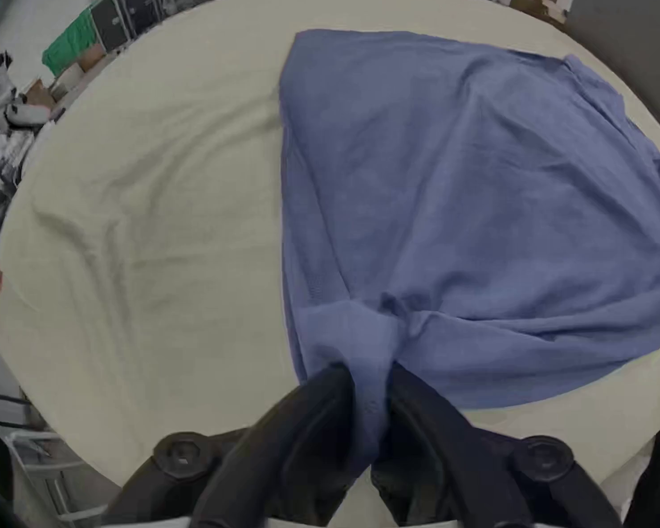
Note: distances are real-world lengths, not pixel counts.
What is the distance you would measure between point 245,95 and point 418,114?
0.185 meters

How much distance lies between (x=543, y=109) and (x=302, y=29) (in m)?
0.379

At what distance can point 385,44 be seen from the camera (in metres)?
0.231

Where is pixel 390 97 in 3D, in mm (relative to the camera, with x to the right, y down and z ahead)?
(58, -171, 218)

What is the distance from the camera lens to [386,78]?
0.223 meters

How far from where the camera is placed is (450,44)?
22.4 cm

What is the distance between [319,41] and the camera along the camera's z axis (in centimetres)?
24.8

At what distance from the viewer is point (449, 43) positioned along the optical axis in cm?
22.5

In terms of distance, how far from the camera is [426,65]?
0.718ft

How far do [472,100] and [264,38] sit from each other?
1.087ft

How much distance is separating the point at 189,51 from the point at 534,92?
575 millimetres

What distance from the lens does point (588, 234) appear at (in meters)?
0.164

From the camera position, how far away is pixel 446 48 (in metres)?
0.222

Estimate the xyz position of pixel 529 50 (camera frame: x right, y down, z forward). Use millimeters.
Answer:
(396, -440, 274)

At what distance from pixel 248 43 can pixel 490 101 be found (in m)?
0.361

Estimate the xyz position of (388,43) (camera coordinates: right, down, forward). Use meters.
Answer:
(0.064, -0.277, 0.232)

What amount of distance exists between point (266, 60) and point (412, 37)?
7.71 inches

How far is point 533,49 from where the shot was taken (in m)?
0.278
